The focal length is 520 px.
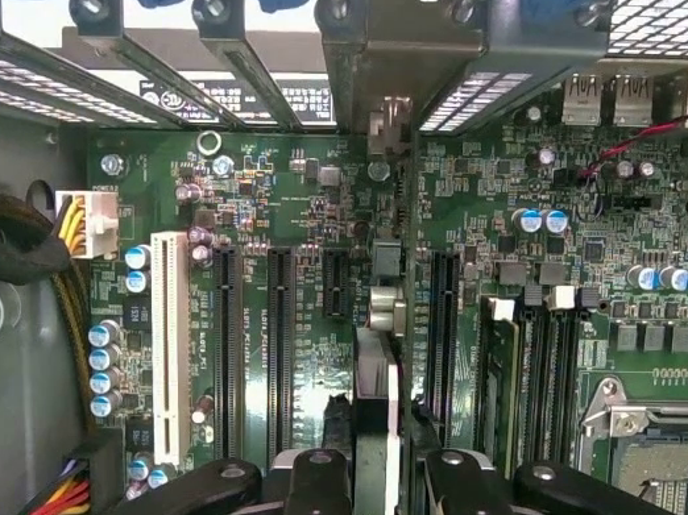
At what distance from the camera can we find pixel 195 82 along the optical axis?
12.5cm

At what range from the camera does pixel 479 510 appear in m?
0.085

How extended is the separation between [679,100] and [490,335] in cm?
10.2

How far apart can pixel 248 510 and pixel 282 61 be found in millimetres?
86

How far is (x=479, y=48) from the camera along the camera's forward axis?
0.288 feet

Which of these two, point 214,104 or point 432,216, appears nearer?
point 214,104

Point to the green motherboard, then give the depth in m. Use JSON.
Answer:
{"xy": [287, 196], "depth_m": 0.195}

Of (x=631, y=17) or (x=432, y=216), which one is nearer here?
(x=631, y=17)

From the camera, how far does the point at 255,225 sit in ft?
0.645

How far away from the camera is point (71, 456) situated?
0.187 meters

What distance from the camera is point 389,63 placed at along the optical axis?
0.100 meters

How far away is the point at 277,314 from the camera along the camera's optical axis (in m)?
0.199

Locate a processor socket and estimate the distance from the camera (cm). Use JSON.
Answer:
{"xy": [674, 460], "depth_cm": 20.2}

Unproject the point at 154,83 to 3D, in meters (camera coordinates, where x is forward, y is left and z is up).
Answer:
(0.126, 0.046, 0.042)

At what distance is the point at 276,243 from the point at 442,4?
12.6cm

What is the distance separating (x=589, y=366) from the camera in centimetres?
20.0

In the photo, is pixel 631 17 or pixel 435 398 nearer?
pixel 631 17

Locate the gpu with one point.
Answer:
[376,379]

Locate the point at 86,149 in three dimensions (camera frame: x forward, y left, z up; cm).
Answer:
(19.6, 9.7, 4.1)
